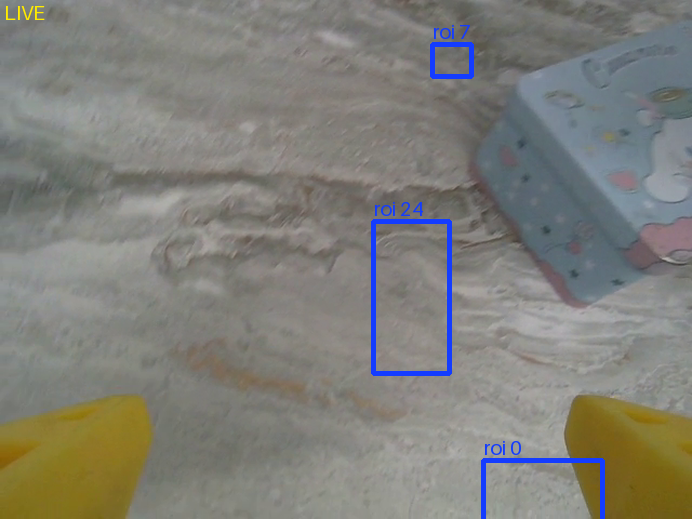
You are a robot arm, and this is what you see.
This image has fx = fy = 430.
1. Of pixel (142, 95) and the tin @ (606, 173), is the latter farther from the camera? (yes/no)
No.
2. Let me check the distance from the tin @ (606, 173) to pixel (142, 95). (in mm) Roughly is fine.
284mm.
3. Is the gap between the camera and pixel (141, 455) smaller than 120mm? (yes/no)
Yes.
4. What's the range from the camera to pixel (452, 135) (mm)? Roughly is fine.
309mm.
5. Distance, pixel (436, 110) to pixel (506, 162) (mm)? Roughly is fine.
82mm.
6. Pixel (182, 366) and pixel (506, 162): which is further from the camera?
Pixel (506, 162).
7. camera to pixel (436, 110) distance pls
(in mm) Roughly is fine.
317mm.
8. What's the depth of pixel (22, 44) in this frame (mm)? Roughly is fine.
282mm.
